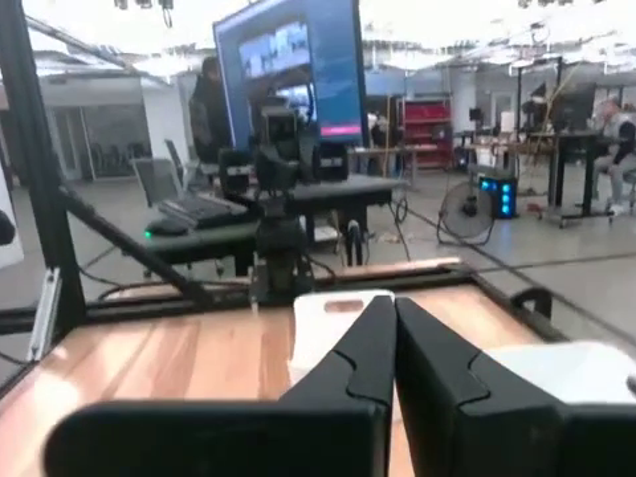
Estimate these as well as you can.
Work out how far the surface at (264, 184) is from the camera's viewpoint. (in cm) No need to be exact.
About 62 cm

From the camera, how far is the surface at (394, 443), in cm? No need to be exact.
About 43 cm

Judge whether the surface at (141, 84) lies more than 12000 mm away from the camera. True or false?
False

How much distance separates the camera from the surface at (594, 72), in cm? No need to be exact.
About 483 cm

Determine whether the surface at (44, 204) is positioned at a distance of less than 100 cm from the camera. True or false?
True

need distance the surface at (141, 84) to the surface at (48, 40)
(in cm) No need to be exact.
About 92 cm

